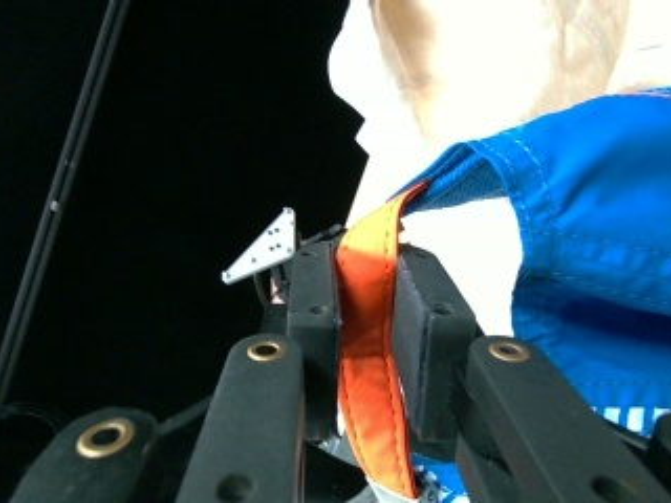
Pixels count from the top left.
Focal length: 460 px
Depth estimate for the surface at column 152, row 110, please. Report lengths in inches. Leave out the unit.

44.6

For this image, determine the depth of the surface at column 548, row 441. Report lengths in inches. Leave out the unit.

2.1

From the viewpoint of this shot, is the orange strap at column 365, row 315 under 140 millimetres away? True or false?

true

